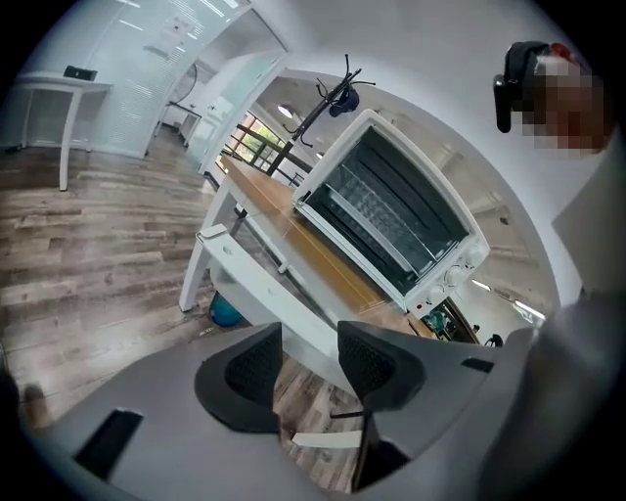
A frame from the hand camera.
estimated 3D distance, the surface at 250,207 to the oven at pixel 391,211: 0.304 m.
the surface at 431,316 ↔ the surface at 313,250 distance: 0.596 m.
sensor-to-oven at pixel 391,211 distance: 0.290 m.
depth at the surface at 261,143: 1.738 m.
